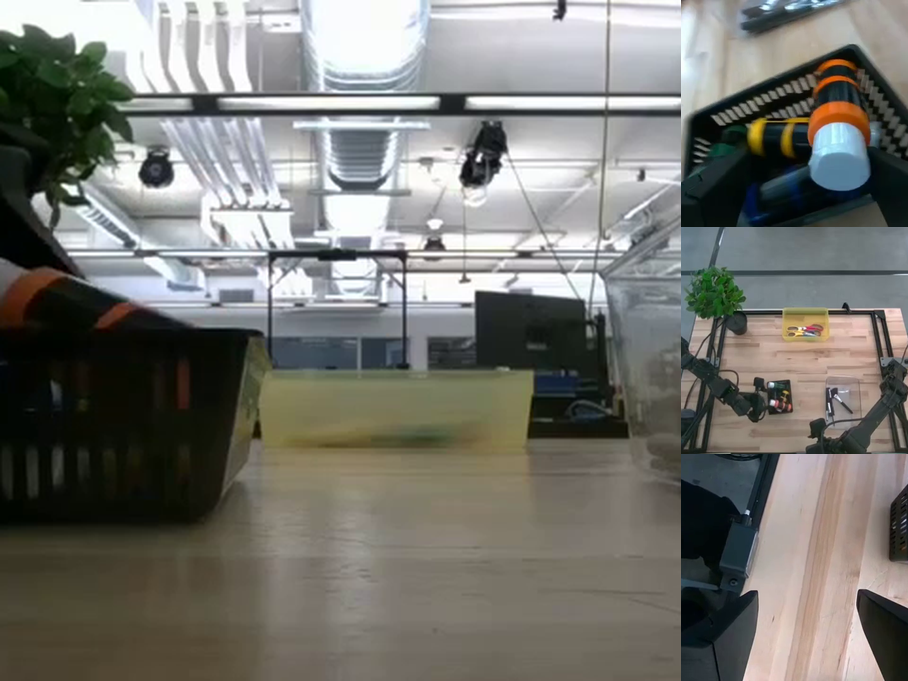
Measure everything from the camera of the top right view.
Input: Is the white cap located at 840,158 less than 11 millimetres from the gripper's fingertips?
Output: no
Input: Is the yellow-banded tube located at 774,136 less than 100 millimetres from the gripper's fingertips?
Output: yes
